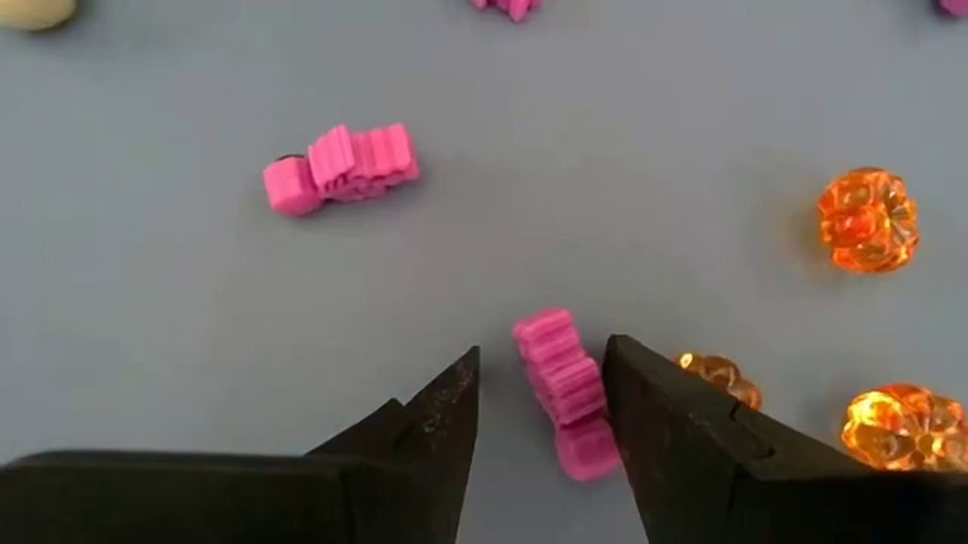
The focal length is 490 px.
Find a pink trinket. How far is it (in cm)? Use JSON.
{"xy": [566, 390], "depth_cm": 9.2}
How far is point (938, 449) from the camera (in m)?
0.096
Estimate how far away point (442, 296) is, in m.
0.111
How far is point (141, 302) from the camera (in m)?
0.111
